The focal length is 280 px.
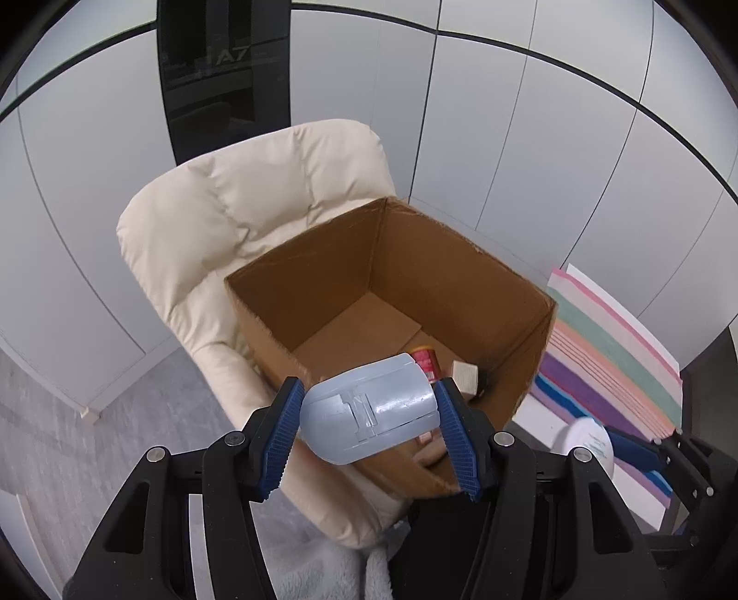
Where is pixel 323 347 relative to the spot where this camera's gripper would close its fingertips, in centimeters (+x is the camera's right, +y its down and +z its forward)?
(-7.5, 2.5, 34.6)

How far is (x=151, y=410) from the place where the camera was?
0.738 metres

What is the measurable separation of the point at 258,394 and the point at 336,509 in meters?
0.165

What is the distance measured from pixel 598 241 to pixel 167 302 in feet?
4.562

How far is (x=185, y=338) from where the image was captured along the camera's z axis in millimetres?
340

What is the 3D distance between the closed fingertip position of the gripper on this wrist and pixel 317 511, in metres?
0.201

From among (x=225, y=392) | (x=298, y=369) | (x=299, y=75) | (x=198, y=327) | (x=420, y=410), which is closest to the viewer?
(x=420, y=410)

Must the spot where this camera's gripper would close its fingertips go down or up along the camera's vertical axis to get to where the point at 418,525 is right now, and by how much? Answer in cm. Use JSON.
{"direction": "down", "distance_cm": 23.3}

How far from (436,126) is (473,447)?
1435 mm

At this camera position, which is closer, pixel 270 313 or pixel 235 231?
pixel 270 313

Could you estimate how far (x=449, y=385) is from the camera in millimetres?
111

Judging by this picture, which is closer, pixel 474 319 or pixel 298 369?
pixel 298 369

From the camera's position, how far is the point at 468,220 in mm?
1327

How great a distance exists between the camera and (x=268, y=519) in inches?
23.86

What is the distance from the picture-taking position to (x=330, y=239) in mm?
374

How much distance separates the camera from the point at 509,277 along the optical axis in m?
0.342

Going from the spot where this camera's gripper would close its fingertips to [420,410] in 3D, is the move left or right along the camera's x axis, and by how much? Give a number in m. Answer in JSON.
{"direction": "right", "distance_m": 0.023}

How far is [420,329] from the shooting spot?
519 mm

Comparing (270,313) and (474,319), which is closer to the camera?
(270,313)

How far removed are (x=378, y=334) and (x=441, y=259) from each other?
0.177 meters

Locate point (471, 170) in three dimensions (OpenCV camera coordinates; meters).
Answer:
(0.487, -0.665, 1.149)

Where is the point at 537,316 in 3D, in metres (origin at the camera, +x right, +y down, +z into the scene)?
(0.231, 0.006, 0.337)

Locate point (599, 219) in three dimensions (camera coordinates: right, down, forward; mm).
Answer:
(947, -377, 822)

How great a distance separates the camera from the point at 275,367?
29.6 centimetres

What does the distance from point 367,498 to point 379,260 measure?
0.386 meters

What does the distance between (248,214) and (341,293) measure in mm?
207

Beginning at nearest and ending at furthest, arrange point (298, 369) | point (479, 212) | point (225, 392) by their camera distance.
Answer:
point (298, 369) < point (225, 392) < point (479, 212)
